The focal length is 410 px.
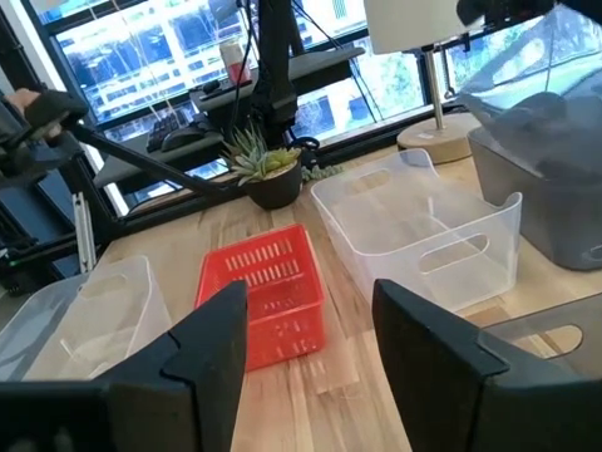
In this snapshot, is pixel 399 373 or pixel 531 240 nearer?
pixel 399 373

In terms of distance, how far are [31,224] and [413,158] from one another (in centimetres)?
222.9

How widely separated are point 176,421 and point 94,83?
3.446 meters

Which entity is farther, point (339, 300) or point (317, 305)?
point (339, 300)

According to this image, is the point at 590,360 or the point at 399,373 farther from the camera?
the point at 590,360

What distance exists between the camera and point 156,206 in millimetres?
773

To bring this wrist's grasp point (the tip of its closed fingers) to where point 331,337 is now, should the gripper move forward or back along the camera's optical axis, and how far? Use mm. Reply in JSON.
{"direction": "forward", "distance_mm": 253}

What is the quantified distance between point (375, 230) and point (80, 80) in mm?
3162

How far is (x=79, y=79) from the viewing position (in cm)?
291.8

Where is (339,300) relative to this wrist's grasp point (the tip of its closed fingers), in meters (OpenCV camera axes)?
(0.033, 0.054, 0.296)

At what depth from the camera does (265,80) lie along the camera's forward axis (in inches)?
26.45

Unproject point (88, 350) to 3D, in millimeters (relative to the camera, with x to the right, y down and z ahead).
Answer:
(-243, 143, 450)

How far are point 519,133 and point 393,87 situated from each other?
3169mm

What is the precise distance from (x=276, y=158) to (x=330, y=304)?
0.313 meters

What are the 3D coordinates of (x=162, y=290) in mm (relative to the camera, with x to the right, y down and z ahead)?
(-183, 85, 529)

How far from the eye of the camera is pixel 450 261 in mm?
327

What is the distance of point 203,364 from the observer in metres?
0.062

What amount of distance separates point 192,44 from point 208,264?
2.895 meters

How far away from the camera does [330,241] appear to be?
1.700ft

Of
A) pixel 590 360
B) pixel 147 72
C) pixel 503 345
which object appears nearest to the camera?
pixel 503 345

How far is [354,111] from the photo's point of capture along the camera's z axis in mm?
3198

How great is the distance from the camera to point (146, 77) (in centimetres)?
295.8

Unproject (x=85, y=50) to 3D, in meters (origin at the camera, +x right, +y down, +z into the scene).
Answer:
(-1.557, -1.266, 2.844)

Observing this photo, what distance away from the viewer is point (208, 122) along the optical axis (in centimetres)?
103.8

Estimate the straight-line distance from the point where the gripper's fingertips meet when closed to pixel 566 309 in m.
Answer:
0.170

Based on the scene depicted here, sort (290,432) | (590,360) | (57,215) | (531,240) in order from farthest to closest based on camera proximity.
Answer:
1. (57,215)
2. (531,240)
3. (290,432)
4. (590,360)

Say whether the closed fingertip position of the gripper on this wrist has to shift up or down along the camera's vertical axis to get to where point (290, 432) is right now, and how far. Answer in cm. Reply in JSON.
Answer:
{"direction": "down", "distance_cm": 12.8}
